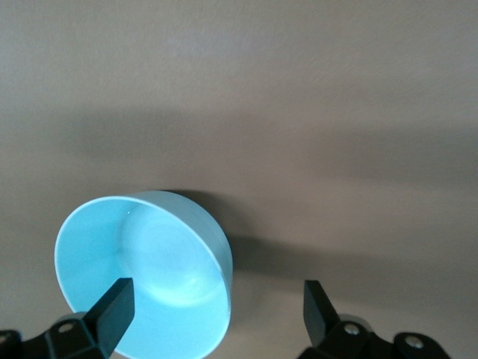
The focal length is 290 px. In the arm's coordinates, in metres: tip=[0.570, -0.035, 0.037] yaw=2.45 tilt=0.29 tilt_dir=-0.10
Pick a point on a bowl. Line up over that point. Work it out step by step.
Bowl: at (150, 277)
Spot straight below the gripper: (225, 277)
Gap right in the image ≈ -0.072 m
Gap up in the image ≈ -0.032 m
Image right, in the arm's axes = (cos(yaw), sin(yaw)) = (cos(2.45), sin(2.45)) = (-0.770, 0.638)
Image up, in the arm's axes = (-sin(yaw), cos(yaw)) = (-0.638, -0.770)
Move = gap right * image right + gap up * image up = -0.072 * (-0.770, 0.638) + (-0.032) * (-0.638, -0.770) = (0.076, -0.021) m
Target = tip + move = (0.570, -0.035) + (0.076, -0.021) = (0.646, -0.056) m
Distance to move = sqrt(0.076^2 + (-0.021)^2) = 0.079 m
Lined up already (within 0.02 m)? 0.079 >= 0.02, so no
